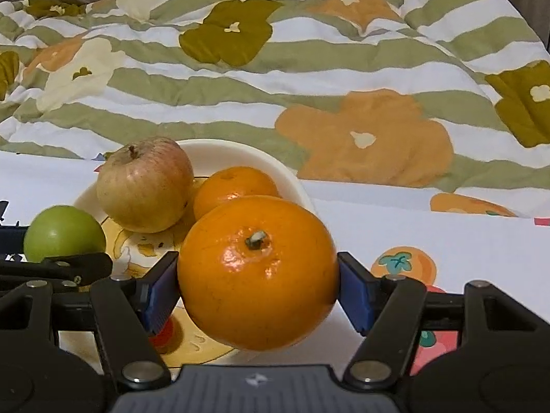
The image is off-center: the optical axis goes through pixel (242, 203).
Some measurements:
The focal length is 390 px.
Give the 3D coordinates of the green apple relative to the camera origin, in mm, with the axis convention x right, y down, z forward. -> [-117, 39, 210]
